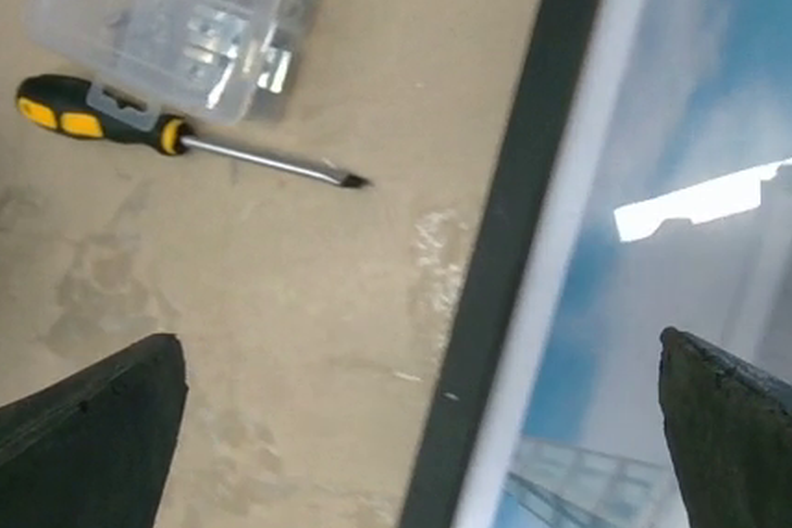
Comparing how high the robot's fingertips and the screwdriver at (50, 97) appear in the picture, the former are lower.
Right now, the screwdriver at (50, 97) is 0.321m from the gripper tips.
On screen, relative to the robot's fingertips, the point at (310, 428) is lower.
